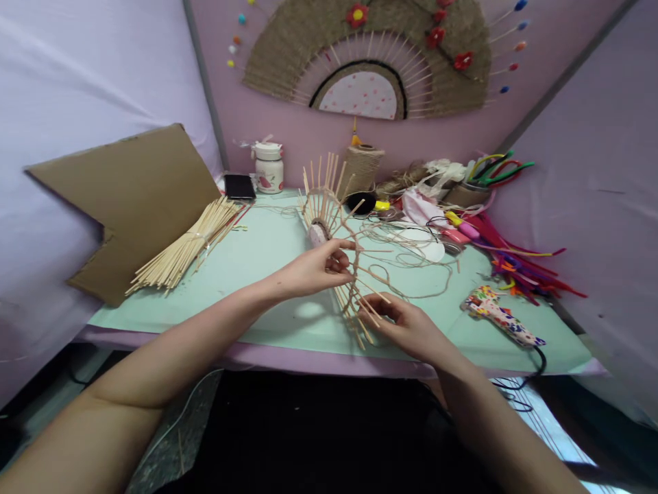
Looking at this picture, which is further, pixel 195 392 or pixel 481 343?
pixel 195 392

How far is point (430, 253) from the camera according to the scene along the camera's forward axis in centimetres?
52.1

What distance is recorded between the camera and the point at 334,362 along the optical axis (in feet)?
1.03

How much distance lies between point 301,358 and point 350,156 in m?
0.58

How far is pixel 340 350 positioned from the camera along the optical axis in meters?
0.32

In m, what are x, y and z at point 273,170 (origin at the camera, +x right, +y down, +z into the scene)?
(-0.159, -0.288, 0.598)

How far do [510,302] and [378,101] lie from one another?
62.6cm

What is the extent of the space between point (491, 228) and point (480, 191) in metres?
0.14

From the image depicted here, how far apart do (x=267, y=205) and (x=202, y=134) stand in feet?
0.88

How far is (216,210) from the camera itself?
481 millimetres

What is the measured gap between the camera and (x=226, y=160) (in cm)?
62.5

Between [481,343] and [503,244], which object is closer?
[481,343]

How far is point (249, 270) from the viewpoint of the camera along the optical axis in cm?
40.6

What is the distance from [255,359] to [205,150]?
0.61 metres

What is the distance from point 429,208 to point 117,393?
0.71m

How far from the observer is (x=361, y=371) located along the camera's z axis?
0.32m

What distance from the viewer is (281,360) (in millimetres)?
303

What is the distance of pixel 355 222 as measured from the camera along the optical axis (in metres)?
0.59

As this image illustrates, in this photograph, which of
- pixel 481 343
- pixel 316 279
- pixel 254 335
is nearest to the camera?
pixel 316 279

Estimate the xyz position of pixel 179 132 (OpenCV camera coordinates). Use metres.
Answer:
(-0.294, -0.300, 0.392)

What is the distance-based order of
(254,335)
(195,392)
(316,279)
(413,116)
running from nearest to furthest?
(316,279) < (254,335) < (413,116) < (195,392)

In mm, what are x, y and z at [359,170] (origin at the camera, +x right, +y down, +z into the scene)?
(75, -260, 563)
